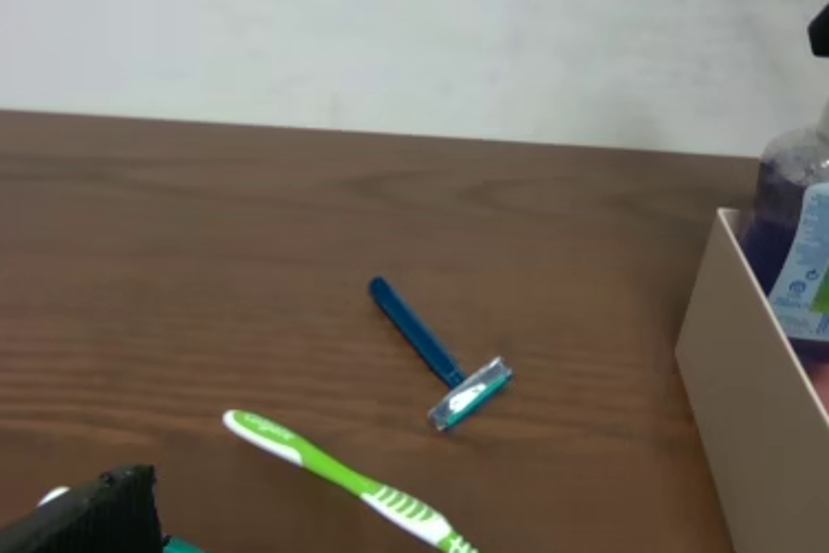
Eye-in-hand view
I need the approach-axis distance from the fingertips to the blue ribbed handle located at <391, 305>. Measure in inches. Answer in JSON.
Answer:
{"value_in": 10.4}
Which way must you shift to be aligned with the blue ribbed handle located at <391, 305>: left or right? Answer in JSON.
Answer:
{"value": "left"}
